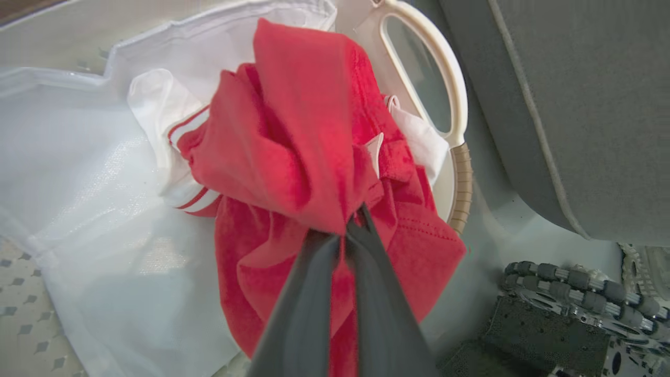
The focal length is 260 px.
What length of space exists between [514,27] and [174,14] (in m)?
0.326

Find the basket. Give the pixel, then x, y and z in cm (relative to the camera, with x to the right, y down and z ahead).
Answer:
(461,184), at (9.8, 0.3, 19.8)

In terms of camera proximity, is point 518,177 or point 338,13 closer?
point 338,13

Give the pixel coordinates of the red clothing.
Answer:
(293,136)

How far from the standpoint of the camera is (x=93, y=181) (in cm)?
16.8

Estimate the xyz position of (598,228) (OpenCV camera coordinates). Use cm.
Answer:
(31.9, 5.9, 29.6)

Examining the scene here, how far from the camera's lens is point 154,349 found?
0.553 ft

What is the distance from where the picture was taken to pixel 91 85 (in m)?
0.142

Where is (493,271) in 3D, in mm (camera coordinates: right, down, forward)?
(267, 154, 425)

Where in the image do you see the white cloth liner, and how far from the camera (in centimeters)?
(79, 184), 16.2 centimeters

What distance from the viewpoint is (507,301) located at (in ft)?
1.188

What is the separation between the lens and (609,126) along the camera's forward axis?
0.241 m

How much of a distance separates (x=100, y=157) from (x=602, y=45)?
0.422 metres

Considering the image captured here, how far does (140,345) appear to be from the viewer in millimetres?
165

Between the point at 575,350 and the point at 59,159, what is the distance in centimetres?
49.5

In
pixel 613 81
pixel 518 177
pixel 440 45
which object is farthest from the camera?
pixel 518 177

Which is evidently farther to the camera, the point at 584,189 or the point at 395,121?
the point at 584,189

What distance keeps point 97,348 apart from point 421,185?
0.231m

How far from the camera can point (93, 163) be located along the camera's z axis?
0.165 metres

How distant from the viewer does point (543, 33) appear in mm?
253
